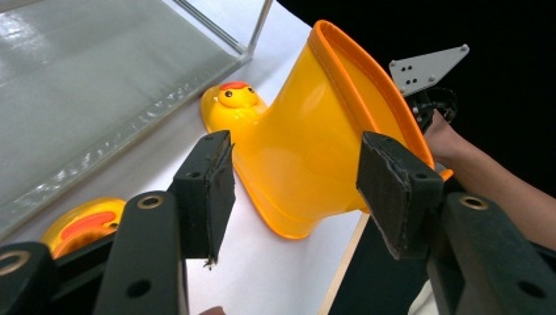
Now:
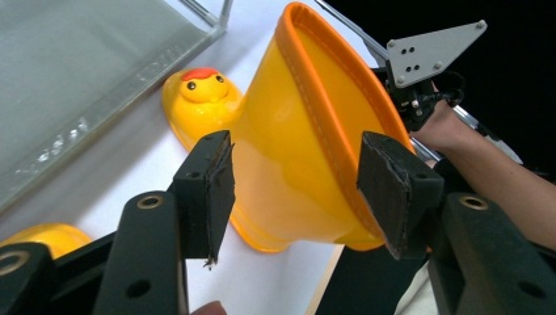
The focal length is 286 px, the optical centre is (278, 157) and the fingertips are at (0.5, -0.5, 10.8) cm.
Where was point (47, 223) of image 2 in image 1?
[106, 197]
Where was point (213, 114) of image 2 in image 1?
[245, 118]
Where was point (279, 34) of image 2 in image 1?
[311, 40]
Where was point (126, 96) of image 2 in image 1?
[171, 104]
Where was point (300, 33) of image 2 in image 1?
[327, 40]
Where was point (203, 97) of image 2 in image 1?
[238, 103]
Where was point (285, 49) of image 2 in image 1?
[316, 49]
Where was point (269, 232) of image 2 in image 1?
[295, 219]
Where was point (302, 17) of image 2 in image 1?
[327, 31]
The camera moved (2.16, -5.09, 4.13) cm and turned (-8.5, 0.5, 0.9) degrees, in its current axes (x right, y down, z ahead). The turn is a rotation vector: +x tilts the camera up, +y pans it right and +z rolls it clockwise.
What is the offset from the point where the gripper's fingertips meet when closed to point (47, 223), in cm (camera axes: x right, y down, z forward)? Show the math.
Match in image 1: (106, 197)
Lens distortion: small
Corrected for the turn = (106, 197) rotated by (8.5, -0.5, -0.9) degrees = (105, 157)
Parallax in y = 157 − 223 = -66 px
Pixels from centre = 157 − 157 = 0 px
Depth = (focal length × move down − pixels from centre × move ahead) ÷ parallax = (286 × (-5.09) − 0 × 4.13) ÷ (-66) = (-1455.74 − 0) ÷ (-66) = -1455.74 ÷ (-66) = 22.1 cm
Right of the camera ≈ -18.0 cm
Down from the camera ≈ 5.2 cm
From the fingertips = (right, down, depth) − fingertips = (-18.0, 5.2, 22.1) − (0.5, -0.5, 10.8) = (-18.5, 5.7, 11.3) cm
Between the fingers? no
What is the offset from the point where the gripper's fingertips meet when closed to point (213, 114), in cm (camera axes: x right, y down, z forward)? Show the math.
Match in image 1: (245, 118)
Lens distortion: small
Corrected for the turn = (245, 118) rotated by (8.5, -0.5, -0.9) degrees = (240, 74)
Parallax in y = 74 − 114 = -40 px
Pixels from centre = 74 − 157 = -83 px
Depth = (focal length × move down − pixels from centre × move ahead) ÷ parallax = (286 × (-5.09) − (-83) × 4.13) ÷ (-40) = (-1455.74 − (-342.79)) ÷ (-40) = -1112.95 ÷ (-40) = 27.8 cm
Right of the camera = (x − centre x) × depth ÷ focal length = (213 − 278) × 27.8 ÷ 286 = -6.3 cm
Down from the camera = (y − centre y) × depth ÷ focal length = (114 − 157) × 27.8 ÷ 286 = -4.2 cm
From the fingertips = (right, down, depth) − fingertips = (-6.3, -4.2, 27.8) − (0.5, -0.5, 10.8) = (-6.8, -3.7, 17.0) cm
Between the fingers? no
